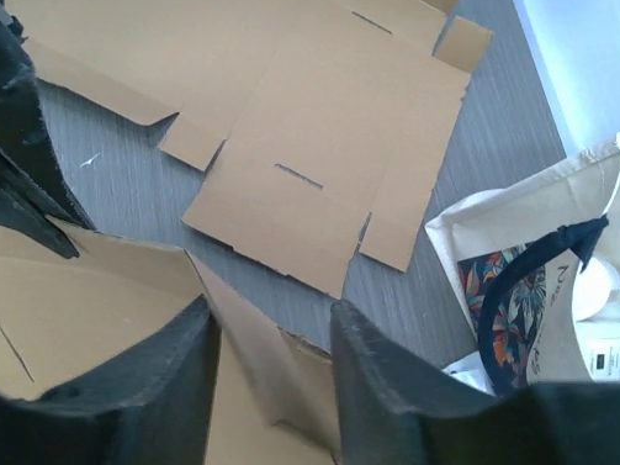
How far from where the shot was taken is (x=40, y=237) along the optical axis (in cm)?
17.9

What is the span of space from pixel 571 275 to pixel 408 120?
333 millimetres

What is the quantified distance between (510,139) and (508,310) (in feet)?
0.887

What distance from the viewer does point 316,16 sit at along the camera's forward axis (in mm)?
623

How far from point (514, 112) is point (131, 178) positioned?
0.499m

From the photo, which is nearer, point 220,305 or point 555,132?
point 220,305

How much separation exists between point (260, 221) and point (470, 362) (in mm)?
270

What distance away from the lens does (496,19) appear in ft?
2.341

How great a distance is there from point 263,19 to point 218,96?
129mm

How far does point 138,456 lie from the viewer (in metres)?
0.062

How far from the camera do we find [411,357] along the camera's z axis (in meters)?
0.097

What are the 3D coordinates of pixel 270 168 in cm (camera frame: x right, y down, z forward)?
(-4.5, -7.1, 53.6)

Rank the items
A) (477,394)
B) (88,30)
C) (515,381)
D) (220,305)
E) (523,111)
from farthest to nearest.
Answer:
(523,111)
(88,30)
(515,381)
(220,305)
(477,394)

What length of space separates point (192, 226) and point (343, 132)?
0.215m

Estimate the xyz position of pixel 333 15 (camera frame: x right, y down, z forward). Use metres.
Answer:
(0.029, -0.279, 0.631)

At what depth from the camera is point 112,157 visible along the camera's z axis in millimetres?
491

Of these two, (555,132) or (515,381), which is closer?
(515,381)

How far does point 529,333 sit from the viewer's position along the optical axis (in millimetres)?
431

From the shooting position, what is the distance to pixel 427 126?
24.14 inches

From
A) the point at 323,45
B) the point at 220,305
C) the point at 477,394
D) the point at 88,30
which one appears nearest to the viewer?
the point at 477,394

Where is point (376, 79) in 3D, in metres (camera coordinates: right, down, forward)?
(0.082, -0.191, 0.616)

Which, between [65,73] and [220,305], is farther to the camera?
[65,73]

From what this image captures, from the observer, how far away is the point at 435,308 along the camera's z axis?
1.764 ft
